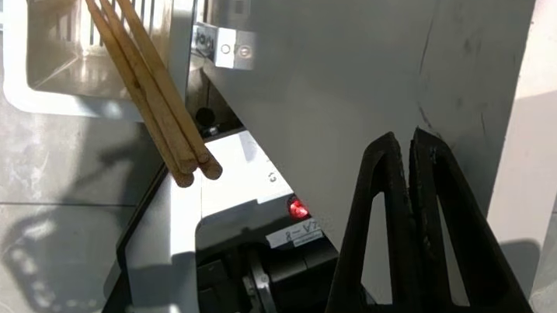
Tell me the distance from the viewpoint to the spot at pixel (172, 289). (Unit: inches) 28.9in
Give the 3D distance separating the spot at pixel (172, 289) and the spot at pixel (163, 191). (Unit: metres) 0.140m
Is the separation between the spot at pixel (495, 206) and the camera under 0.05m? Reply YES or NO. NO
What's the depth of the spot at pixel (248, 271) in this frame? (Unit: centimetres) 74.9cm
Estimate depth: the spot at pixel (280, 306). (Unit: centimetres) 77.1cm
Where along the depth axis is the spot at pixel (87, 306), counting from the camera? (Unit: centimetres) 104.6cm
